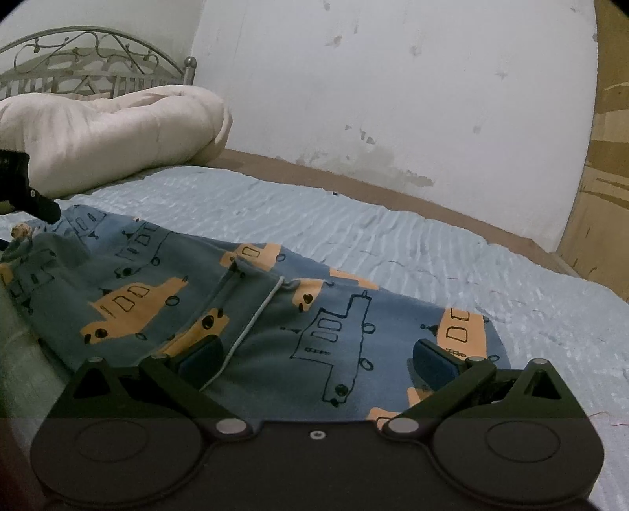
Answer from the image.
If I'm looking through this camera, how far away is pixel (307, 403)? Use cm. 12.5 cm
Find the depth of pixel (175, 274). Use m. 0.206 m
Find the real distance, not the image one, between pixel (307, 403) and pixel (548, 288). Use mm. 463 mm
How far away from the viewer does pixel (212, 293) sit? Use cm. 18.7 cm
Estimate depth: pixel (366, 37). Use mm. 1072 mm
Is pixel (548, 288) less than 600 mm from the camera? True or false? True
